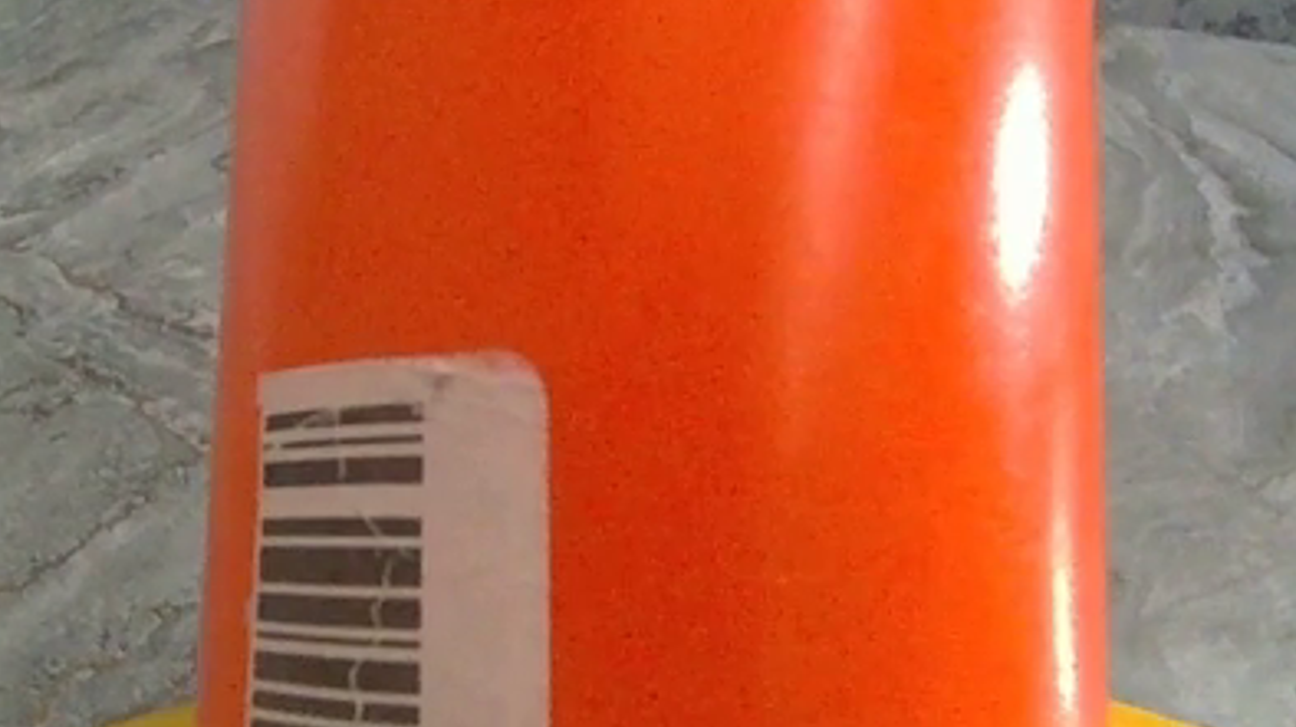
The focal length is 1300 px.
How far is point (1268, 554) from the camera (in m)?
0.297
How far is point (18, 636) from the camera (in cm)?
24.8
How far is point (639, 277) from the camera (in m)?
0.055
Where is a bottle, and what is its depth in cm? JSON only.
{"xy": [656, 419], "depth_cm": 5.5}
